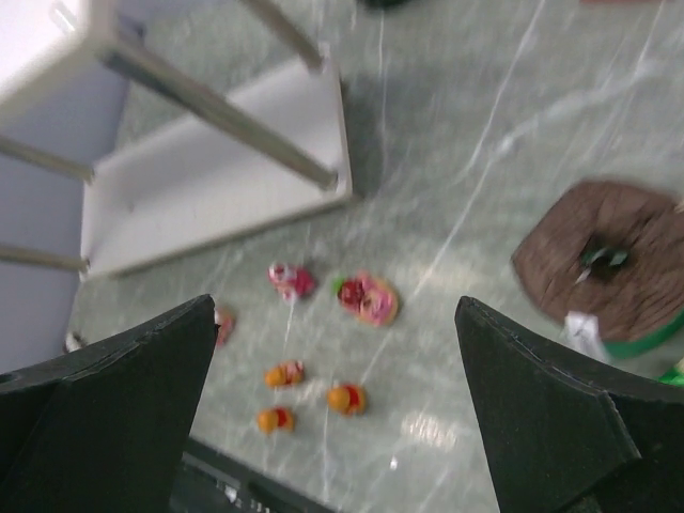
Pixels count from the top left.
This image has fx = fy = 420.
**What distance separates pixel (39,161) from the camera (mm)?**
636 millimeters

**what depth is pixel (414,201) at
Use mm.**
490 millimeters

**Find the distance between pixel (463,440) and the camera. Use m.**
0.42 meters

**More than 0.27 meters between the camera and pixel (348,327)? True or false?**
true

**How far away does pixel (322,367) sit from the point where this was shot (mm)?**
509 millimeters

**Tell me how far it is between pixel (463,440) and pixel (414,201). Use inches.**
10 inches

